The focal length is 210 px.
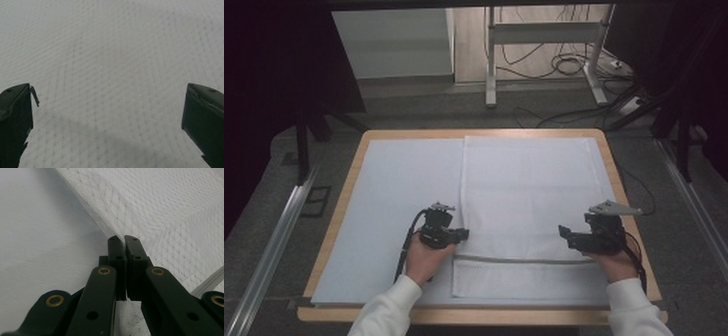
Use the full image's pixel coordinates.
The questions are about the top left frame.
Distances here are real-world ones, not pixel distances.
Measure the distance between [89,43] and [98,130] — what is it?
0.321 ft

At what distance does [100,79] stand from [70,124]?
0.173 feet

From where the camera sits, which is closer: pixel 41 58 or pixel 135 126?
pixel 135 126

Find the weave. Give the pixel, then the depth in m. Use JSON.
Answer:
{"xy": [107, 65], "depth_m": 0.215}

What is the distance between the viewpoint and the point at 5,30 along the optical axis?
23.6 cm

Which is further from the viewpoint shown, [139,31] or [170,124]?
[139,31]

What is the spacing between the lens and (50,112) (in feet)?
0.603

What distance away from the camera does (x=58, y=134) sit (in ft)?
0.568

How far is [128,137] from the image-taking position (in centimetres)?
17.6

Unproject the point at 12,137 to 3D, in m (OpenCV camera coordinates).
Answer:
(-0.036, 0.019, 0.074)

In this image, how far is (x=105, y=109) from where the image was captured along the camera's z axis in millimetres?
188

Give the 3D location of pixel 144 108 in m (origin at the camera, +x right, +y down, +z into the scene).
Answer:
(0.027, 0.021, 0.190)

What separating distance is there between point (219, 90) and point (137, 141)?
92 mm

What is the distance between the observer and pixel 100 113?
18.6 cm

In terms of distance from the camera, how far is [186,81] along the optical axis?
20.8 cm

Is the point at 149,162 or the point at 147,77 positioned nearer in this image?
the point at 149,162

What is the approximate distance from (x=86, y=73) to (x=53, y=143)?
0.244ft

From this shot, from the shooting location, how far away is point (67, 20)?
0.813 feet
